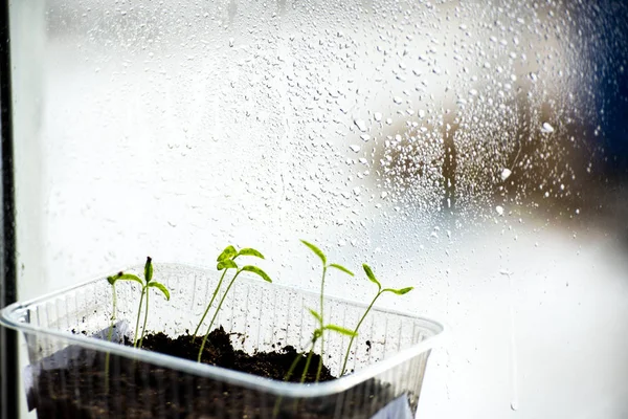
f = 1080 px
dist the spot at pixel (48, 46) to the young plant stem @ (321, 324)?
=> 0.256 m
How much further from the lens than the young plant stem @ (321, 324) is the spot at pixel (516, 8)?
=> 0.090 m
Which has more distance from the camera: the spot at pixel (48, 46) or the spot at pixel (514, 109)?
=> the spot at pixel (48, 46)
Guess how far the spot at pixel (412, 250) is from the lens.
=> 0.487 m
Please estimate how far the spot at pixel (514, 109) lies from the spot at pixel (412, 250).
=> 0.077 m
